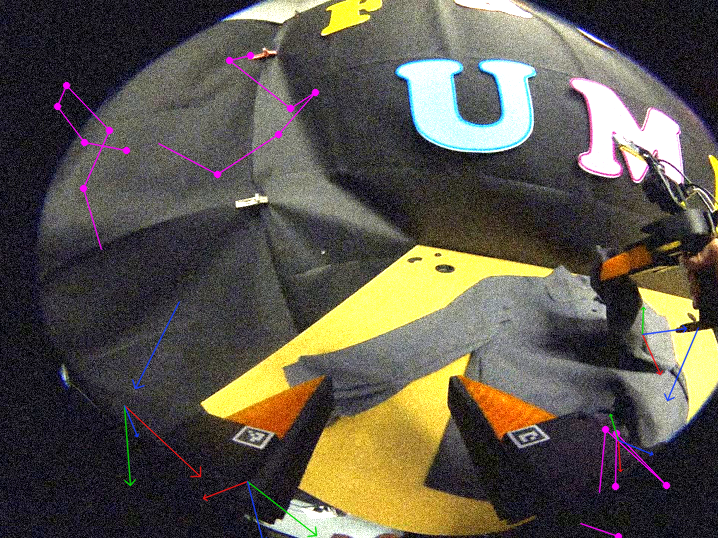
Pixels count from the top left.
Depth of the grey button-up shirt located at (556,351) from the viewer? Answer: approximately 0.26 meters
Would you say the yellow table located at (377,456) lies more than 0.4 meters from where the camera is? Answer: no
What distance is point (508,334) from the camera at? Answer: approximately 0.33 meters
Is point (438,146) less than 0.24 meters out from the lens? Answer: no
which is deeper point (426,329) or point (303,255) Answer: point (303,255)
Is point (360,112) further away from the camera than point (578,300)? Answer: yes
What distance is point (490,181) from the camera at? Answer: approximately 0.48 meters
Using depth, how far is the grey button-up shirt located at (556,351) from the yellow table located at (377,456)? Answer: approximately 0.31 meters
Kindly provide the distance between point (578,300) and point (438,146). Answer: approximately 0.54 meters
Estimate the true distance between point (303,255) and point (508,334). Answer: approximately 0.63 meters
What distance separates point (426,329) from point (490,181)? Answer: approximately 0.42 meters
